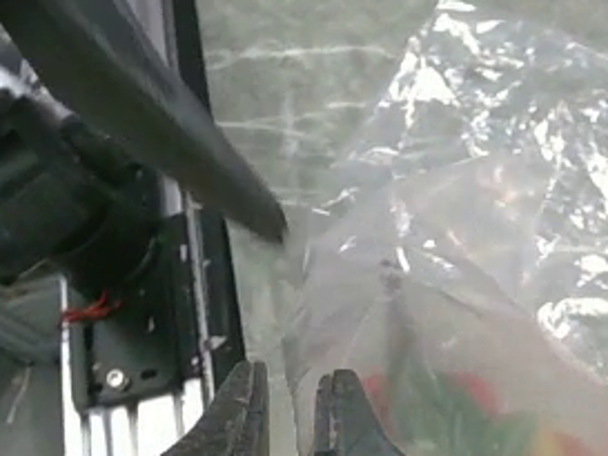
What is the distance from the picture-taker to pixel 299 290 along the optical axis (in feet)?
1.700

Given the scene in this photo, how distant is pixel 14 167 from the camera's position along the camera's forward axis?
0.437 metres

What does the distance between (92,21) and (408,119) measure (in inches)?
15.82

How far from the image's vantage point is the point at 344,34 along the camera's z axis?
0.597 m

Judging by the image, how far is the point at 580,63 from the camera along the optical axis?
529 mm

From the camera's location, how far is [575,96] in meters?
0.519

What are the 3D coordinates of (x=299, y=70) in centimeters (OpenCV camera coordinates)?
(-0.3, -10.5, 59.5)

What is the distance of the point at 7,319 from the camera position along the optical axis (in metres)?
0.571

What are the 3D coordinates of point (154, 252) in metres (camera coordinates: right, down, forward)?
(-0.093, 0.016, 0.550)

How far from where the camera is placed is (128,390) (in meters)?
0.513

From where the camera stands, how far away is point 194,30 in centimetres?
64.1

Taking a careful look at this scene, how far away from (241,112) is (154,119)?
1.433 ft

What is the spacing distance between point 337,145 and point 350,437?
0.461 meters

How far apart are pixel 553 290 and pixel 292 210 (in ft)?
0.552

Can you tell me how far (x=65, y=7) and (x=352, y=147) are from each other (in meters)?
0.401

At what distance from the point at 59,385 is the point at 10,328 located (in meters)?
0.054

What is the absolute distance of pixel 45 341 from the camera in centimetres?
56.0

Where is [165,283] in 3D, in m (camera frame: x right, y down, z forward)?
(-0.085, 0.035, 0.542)
